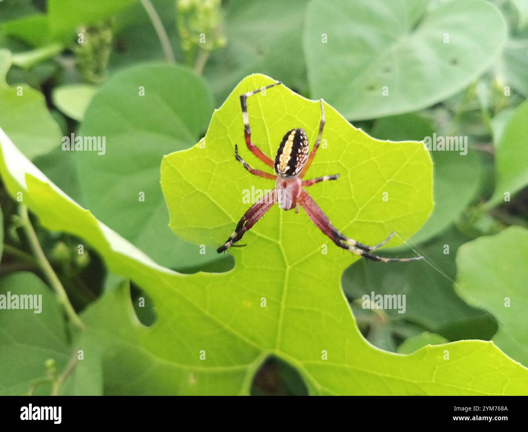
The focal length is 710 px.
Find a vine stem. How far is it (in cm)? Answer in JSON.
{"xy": [48, 267], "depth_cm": 15.9}
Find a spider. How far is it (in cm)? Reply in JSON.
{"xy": [294, 186], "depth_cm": 13.1}
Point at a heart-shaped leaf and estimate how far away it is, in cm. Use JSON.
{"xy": [139, 153], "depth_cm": 16.0}
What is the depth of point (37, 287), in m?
0.153
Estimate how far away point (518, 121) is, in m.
0.150
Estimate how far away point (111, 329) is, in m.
0.149
